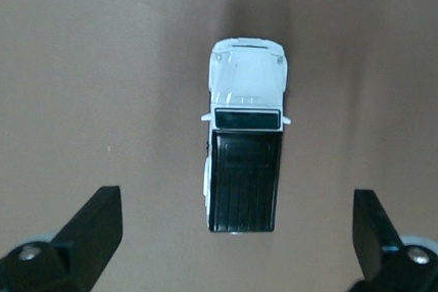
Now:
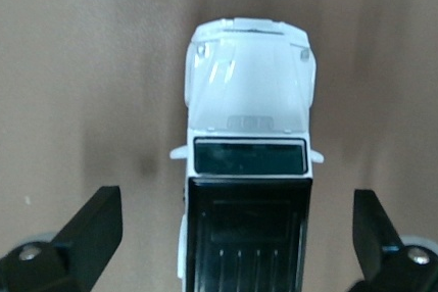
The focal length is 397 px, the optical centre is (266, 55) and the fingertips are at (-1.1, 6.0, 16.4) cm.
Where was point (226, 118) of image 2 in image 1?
[233, 98]
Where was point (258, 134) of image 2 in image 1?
[252, 106]
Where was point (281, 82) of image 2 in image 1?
[265, 76]
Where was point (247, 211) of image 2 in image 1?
[245, 149]
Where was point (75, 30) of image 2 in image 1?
[138, 43]
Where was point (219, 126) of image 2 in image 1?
[229, 102]
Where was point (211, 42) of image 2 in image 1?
[225, 53]
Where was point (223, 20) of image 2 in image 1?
[231, 39]
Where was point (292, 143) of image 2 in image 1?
[271, 112]
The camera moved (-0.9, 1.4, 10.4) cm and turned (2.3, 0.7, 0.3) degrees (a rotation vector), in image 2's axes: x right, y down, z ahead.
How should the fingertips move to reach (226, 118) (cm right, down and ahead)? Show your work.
In image 1: (233, 98)
Lens distortion: small
Without the rotation = (233, 98) rotated by (-2.3, -0.7, -0.3) degrees = (228, 114)
Shift in y = 114 - 118 = -4 px, too small to triangulate
Depth by eye ~ 14.6 cm
Right of the camera = (x - centre x) * depth / focal length = (226 - 266) * 14.6 / 397 = -1.5 cm
Down from the camera = (y - centre y) * depth / focal length = (118 - 55) * 14.6 / 397 = 2.3 cm
From the fingertips = (right, down, depth) - fingertips = (-1.5, 2.3, 14.6) - (-1.1, 6.0, 16.4) = (-0.4, -3.7, -1.8) cm
Between the fingers? no
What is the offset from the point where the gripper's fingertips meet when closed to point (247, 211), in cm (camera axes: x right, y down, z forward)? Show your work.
In image 1: (245, 149)
Lens distortion: small
Without the rotation = (245, 149) rotated by (-2.3, -0.7, -0.3) degrees = (240, 166)
Shift in y = 166 - 211 = -45 px
Pixels from centre = 166 - 55 = 111 px
Depth = (focal length * move down - pixels from centre * move ahead) / shift = (397 * 1.4 - 111 * 10.4) / (-45) = (555.8 - 1154.4) / (-45) = -598.6 / (-45) = 13.3 cm
Right of the camera = (x - centre x) * depth / focal length = (247 - 266) * 13.3 / 397 = -0.6 cm
Down from the camera = (y - centre y) * depth / focal length = (211 - 55) * 13.3 / 397 = 5.2 cm
From the fingertips = (right, down, depth) - fingertips = (-0.6, 5.2, 13.3) - (-1.1, 6.0, 16.4) = (0.5, -0.8, -3.1) cm
Between the fingers? maybe
